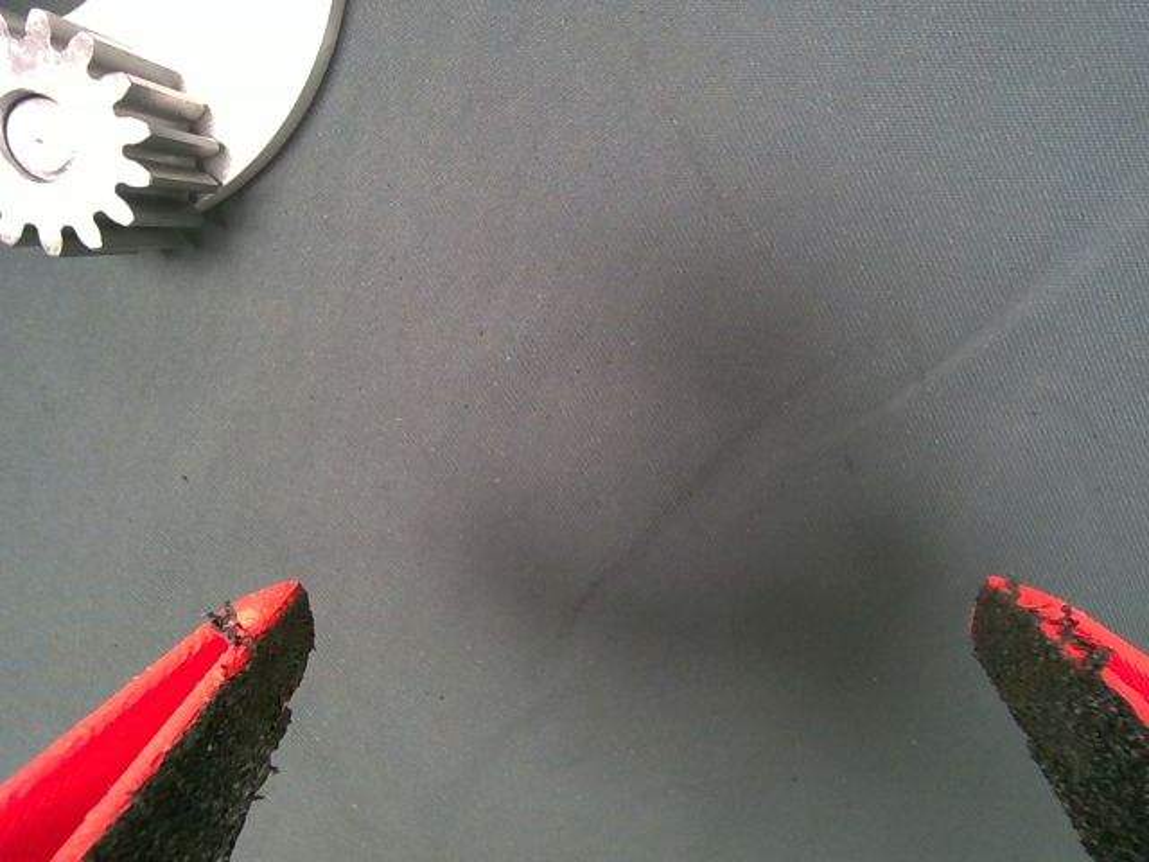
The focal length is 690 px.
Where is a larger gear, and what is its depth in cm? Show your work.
Location: (101, 148)
Edge pixels: (110, 42), (110, 250)
Span in the image = 250 − 42 = 208 px
Actual span ≈ 3.9 cm
Distance from the camera = focal length × actual span / span in the image = 690 × 3.9 / 208 = 12.9 cm
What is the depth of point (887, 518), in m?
0.186
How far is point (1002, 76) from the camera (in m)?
0.154
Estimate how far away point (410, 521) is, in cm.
18.8
